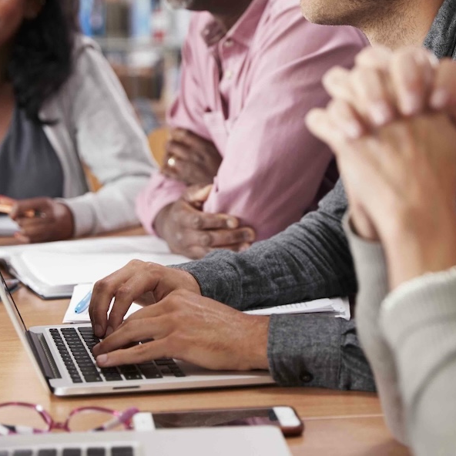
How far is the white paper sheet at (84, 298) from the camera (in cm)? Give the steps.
Opposite edges: (66, 311), (141, 308)
Physical size across the line of sight ≈ 10.3 cm
Size in pixels = √((141 − 66)² + (311 − 308)²) = 75 px
Focal length ≈ 900 px
Distance = focal length × physical size / size in pixels = 900 × 10.3 / 75 = 123.6 cm
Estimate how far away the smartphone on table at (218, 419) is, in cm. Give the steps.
Opposite edges: (132, 421), (301, 421)
Physical size across the line of sight ≈ 16.4 cm
Size in pixels = 301 − 132 = 169 px
Distance = focal length × physical size / size in pixels = 900 × 16.4 / 169 = 87.3 cm
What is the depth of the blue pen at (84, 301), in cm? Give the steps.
Opposite edges: (92, 292), (74, 313)
Physical size across the line of sight ≈ 3.7 cm
Size in pixels = √((92 − 74)² + (313 − 292)²) = 28 px
Distance = focal length × physical size / size in pixels = 900 × 3.7 / 28 = 118.9 cm
